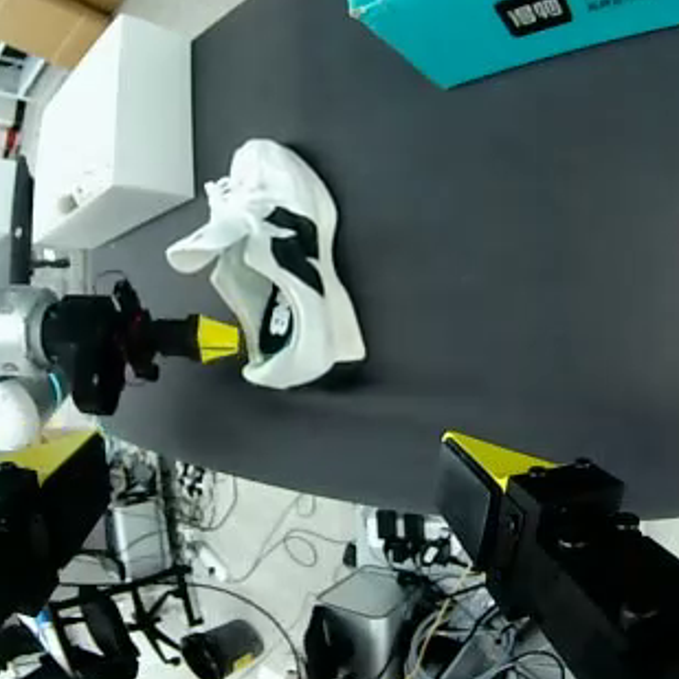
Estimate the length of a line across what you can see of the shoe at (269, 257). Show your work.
Real size ≈ 23.3 cm
Endpoints: (219, 181), (339, 363)
Size in pixels = √((339 − 219)² + (363 − 181)²) = 218 px
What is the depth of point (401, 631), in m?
0.889
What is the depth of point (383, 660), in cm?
84.5
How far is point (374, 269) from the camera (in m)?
0.465
